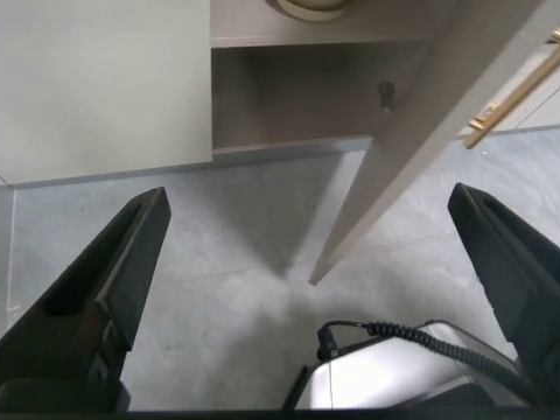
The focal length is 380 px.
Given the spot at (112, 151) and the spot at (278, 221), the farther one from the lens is the spot at (278, 221).
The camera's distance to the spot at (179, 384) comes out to 73cm.
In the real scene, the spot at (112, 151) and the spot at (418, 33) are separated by 58cm, point to point.
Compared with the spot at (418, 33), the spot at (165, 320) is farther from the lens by 13cm.
